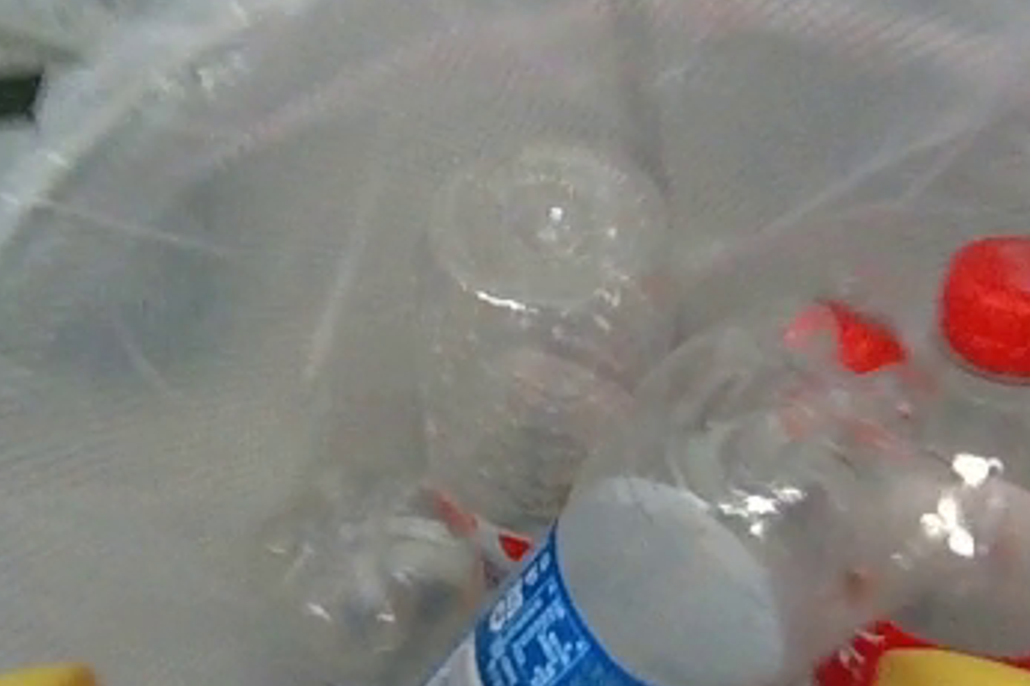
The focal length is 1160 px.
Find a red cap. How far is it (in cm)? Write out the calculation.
Position in the image: (1019, 292)
Edges: (1009, 374), (1026, 235)
Size in pixels = √((1026 - 1009)² + (374 - 235)²) = 140 px
True size ≈ 2.8 cm
Depth = focal length × true size / size in pixels = 1160 × 2.8 / 140 = 23.2 cm
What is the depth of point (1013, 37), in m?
0.21
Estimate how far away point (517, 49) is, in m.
0.27
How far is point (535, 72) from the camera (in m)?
0.28
